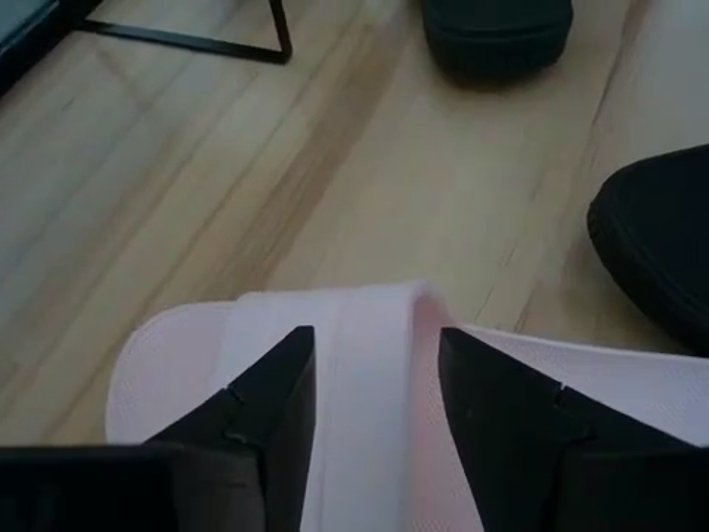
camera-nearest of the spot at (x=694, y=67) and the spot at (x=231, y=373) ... the spot at (x=231, y=373)
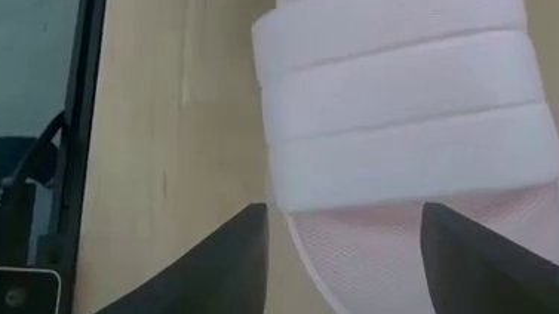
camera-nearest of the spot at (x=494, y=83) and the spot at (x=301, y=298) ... the spot at (x=494, y=83)
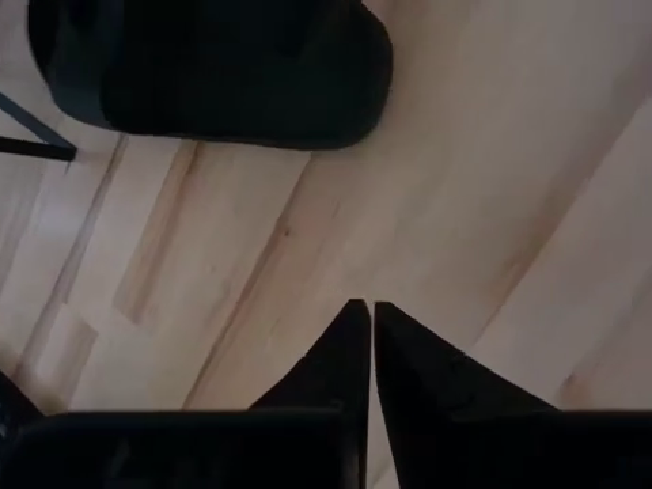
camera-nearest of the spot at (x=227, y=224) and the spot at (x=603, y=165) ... the spot at (x=603, y=165)
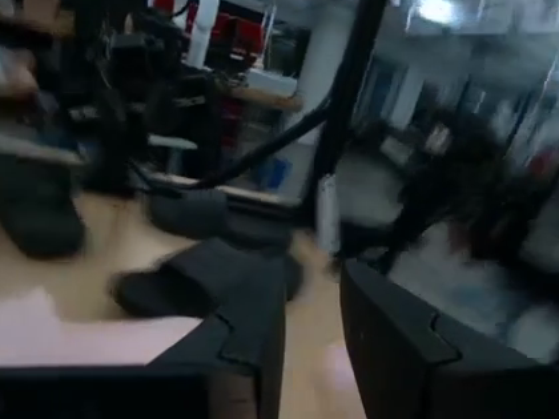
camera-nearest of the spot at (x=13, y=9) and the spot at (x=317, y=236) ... the spot at (x=317, y=236)
